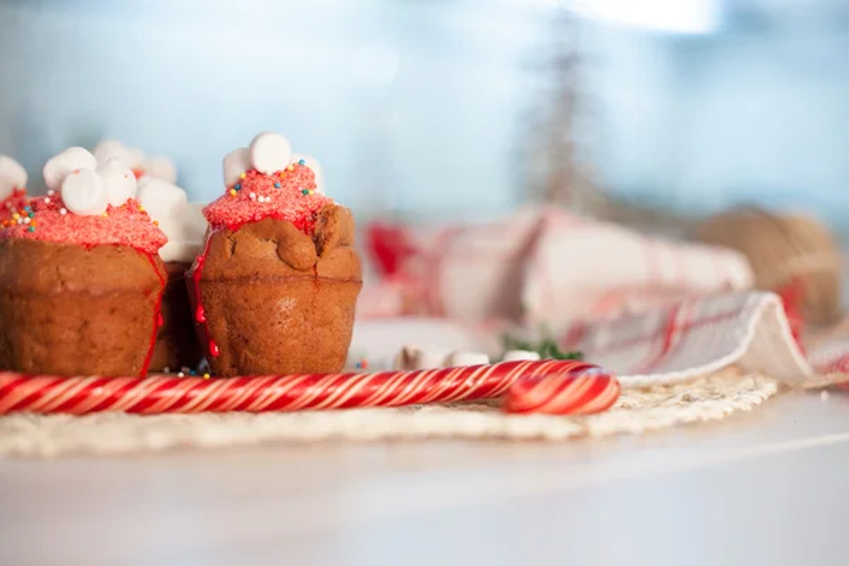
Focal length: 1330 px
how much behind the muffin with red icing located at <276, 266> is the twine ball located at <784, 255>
17.2 inches
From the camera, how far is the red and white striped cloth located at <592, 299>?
30.0 inches
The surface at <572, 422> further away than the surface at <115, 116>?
no
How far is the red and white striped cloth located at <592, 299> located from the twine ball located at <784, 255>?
7.0 inches
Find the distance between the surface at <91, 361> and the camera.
16.5 inches
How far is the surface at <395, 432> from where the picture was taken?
15.6 inches
